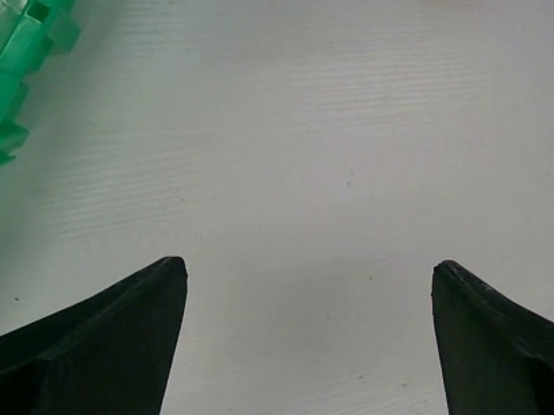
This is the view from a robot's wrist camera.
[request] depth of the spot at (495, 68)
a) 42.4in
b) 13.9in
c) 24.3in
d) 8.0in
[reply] b
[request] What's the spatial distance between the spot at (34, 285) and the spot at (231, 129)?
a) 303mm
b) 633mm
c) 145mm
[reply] c
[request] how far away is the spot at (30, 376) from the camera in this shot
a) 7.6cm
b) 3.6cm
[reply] a
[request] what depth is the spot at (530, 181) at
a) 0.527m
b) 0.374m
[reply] b
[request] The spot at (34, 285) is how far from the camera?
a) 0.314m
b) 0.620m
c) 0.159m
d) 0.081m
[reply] a
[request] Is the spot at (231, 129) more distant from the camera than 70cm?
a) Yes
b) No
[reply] b
